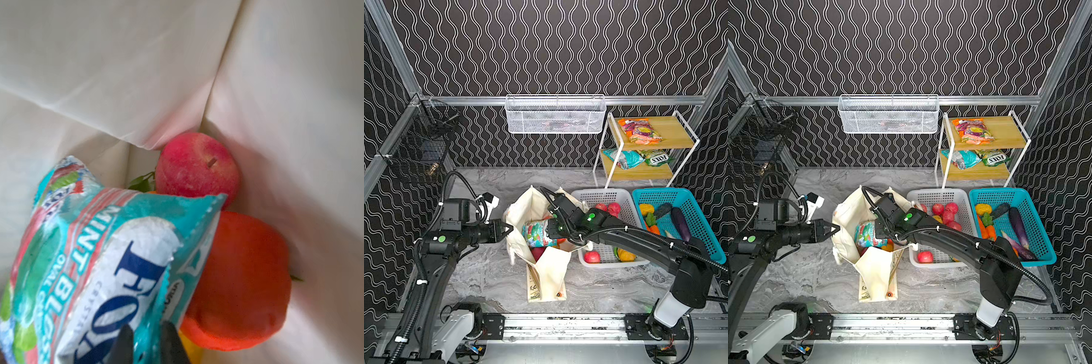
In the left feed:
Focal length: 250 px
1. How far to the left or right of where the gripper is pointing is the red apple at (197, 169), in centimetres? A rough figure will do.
3 cm to the right.
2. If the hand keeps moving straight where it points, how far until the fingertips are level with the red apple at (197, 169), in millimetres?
Approx. 90 mm.
